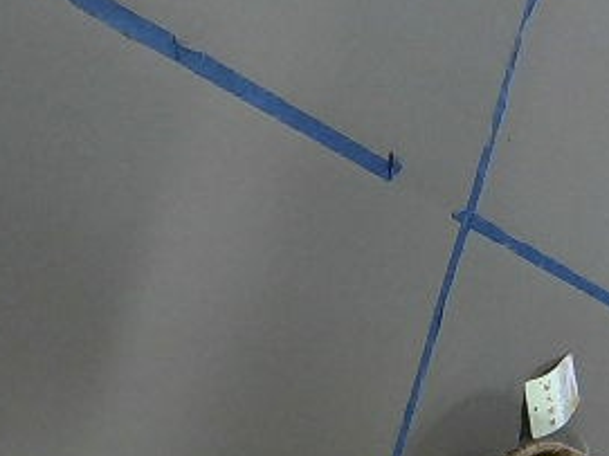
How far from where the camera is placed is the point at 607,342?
33.48 inches

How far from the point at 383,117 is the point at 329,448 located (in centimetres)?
18.2

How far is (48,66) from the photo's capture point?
0.389m

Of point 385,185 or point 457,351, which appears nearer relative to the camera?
point 385,185

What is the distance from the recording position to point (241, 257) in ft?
1.623

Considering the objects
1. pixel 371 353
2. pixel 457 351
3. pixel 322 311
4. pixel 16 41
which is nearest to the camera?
pixel 16 41

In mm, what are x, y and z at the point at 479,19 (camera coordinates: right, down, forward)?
(101, -121, 622)

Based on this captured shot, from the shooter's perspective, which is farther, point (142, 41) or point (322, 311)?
point (322, 311)

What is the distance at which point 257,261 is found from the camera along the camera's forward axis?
19.85 inches

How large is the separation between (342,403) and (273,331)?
81 mm

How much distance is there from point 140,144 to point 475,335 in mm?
322

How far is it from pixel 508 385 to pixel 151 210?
1.209 ft

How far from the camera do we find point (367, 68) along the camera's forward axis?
1.789 ft

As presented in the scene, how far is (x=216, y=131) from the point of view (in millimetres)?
467

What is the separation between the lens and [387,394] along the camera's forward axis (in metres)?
0.612

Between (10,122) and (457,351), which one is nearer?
(10,122)

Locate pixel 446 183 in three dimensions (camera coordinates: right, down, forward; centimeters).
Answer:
(8.2, -2.6, 62.4)

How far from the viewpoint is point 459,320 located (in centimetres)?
66.3

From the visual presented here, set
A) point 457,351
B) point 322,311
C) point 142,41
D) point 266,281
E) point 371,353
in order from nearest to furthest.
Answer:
point 142,41 < point 266,281 < point 322,311 < point 371,353 < point 457,351

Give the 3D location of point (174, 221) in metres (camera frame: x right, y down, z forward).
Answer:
(-0.057, -0.003, 0.456)

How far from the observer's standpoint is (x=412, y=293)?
0.616 metres

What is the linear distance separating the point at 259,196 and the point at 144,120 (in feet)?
0.279

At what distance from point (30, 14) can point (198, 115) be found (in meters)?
0.099
